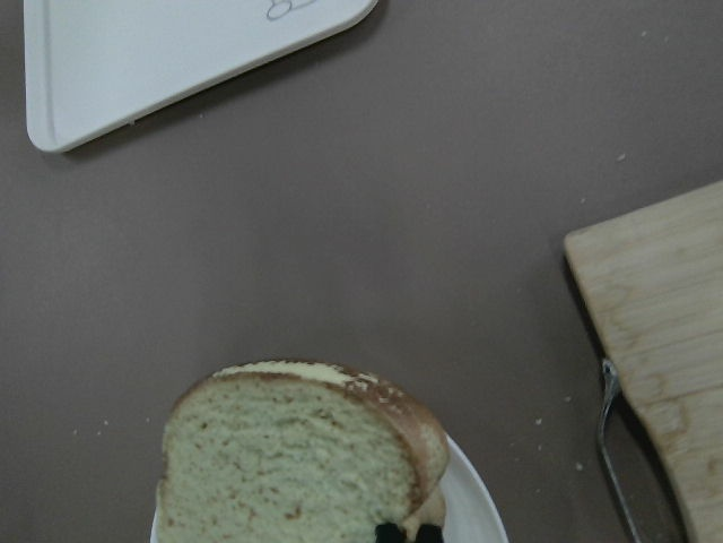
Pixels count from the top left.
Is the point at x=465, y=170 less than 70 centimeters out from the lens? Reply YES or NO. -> YES
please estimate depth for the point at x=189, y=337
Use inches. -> 13.6 inches
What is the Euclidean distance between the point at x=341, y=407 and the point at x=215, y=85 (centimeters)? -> 28.9 centimeters
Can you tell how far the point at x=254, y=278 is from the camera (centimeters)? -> 33.6 centimeters
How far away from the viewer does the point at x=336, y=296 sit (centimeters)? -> 31.4 centimeters
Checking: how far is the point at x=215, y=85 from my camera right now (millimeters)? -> 374 millimeters
